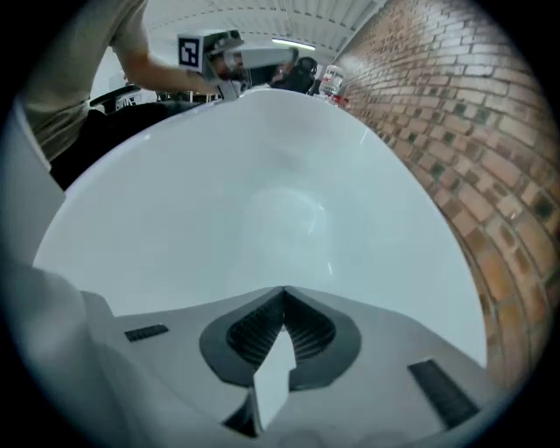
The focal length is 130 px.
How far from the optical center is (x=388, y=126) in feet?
1.650
